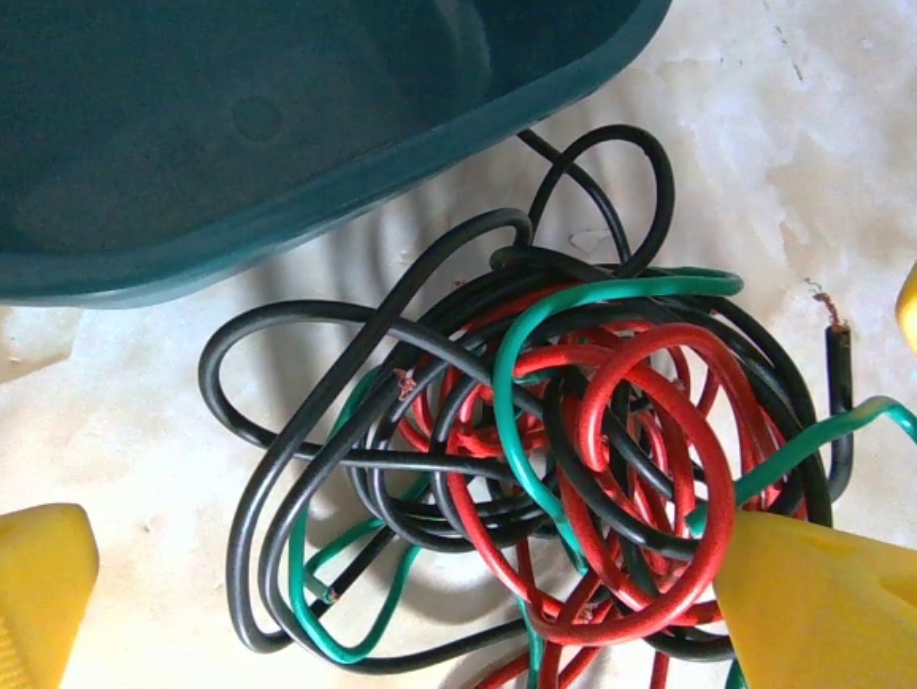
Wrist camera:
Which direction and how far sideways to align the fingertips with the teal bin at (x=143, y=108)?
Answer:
left: 6.1 cm
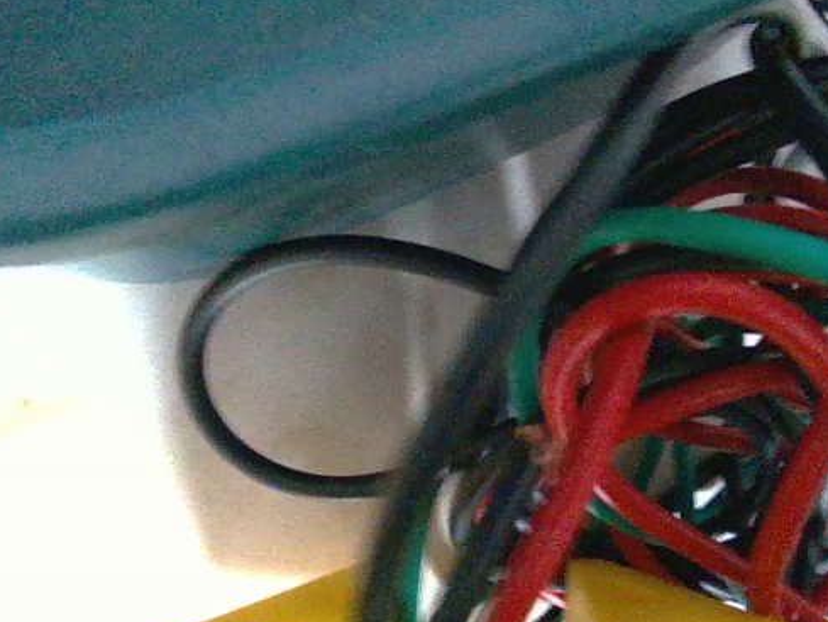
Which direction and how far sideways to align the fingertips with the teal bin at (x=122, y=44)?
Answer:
left: 5.3 cm
